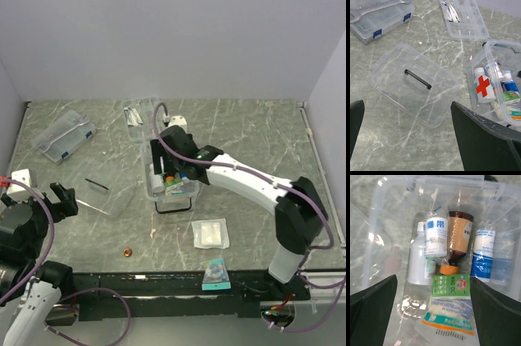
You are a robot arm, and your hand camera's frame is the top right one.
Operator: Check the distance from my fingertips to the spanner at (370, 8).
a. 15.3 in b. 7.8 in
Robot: a
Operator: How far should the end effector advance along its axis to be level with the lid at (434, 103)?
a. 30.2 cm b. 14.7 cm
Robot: b
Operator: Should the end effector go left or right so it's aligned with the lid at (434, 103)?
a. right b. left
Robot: a
